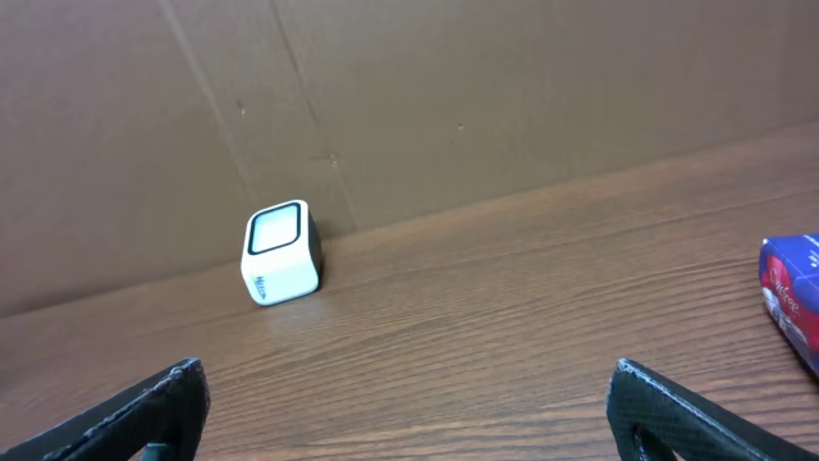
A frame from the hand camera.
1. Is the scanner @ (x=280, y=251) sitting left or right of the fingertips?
Left.
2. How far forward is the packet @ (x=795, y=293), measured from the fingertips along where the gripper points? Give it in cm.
13.4 centimeters.
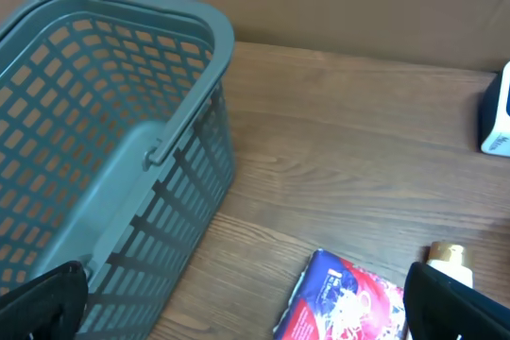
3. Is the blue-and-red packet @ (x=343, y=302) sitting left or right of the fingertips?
Right.
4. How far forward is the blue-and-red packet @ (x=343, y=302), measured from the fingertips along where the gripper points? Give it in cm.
19.0 centimeters.
